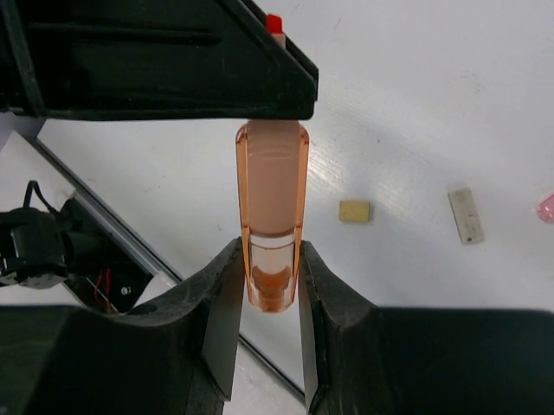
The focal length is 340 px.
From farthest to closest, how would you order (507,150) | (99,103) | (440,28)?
(440,28), (507,150), (99,103)

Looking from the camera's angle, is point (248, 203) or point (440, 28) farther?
point (440, 28)

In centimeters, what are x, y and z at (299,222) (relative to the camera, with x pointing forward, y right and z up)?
(13.3, 0.6, -0.7)

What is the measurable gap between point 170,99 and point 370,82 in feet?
1.11

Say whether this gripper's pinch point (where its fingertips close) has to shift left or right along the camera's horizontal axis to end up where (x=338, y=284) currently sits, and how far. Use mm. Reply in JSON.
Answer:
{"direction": "right", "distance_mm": 21}

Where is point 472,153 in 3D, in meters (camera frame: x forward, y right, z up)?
(0.352, 0.196, 0.054)

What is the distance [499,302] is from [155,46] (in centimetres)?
36.7

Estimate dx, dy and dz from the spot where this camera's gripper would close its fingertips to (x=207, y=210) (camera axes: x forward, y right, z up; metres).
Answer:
(0.301, -0.096, 0.012)

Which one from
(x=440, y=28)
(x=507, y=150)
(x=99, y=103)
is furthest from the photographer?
(x=440, y=28)

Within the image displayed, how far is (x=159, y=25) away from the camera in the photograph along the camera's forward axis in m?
0.10

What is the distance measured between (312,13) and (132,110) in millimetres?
405

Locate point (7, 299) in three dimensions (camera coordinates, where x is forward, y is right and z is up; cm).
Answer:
(55.3, -45.6, -15.6)

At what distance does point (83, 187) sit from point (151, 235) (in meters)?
0.16

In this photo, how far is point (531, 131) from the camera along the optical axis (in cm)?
33.7

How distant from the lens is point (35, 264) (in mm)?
366

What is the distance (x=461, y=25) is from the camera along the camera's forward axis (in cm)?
37.0

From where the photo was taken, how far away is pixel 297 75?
10.6 cm

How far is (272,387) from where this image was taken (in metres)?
0.39

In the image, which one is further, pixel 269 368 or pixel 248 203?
pixel 269 368

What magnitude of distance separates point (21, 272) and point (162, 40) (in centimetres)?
37.8

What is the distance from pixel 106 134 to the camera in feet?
1.72

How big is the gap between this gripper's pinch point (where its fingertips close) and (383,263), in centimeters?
25.2

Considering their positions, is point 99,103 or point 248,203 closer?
point 99,103

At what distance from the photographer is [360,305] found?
0.261ft

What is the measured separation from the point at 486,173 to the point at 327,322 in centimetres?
34.9

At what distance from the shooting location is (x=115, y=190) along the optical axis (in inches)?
19.98

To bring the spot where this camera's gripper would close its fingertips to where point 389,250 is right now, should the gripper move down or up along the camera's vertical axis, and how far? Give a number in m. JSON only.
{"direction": "down", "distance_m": 0.030}
